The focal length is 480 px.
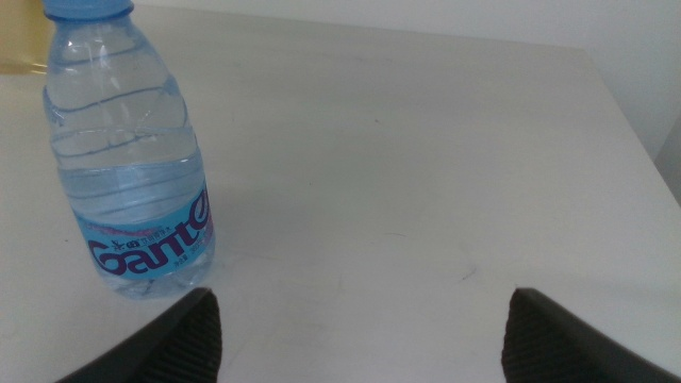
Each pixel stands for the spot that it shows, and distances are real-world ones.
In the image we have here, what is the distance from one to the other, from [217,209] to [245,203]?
0.73 inches

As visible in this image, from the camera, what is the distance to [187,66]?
483 millimetres

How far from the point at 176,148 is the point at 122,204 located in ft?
0.115

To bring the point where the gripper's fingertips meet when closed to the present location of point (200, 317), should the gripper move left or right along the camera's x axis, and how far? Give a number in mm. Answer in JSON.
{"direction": "left", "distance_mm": 36}

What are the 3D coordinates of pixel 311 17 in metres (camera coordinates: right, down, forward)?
(-0.037, -0.215, 0.597)

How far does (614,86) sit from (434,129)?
32.1 cm

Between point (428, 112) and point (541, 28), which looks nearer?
point (428, 112)

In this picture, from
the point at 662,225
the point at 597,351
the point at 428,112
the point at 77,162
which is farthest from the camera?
the point at 428,112

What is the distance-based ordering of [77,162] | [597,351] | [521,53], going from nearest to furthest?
[597,351] → [77,162] → [521,53]

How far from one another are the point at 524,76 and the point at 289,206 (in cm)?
31.4

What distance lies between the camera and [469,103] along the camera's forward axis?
0.453 metres

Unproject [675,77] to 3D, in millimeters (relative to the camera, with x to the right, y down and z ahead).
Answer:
(399, -136, 575)

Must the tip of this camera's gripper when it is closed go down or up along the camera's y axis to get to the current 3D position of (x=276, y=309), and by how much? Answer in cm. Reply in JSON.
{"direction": "down", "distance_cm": 3.3}

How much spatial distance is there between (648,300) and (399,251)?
14.4 centimetres

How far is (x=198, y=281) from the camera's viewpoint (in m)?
0.276

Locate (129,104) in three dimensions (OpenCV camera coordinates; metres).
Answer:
(-0.087, -0.036, 0.199)

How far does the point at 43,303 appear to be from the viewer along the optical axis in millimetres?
260

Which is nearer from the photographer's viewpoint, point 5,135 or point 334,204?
point 334,204

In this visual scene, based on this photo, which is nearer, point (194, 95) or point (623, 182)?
point (623, 182)

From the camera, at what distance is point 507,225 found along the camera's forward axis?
0.325m

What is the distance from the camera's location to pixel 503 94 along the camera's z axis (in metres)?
0.471

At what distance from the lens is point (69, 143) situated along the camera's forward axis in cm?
20.1

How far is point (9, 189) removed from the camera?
1.078ft

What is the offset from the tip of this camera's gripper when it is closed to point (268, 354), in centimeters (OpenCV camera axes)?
(-4.3, 5.1, 12.4)

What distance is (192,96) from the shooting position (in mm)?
440

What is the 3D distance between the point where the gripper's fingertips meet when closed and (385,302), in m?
0.156

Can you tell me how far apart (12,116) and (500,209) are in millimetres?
393
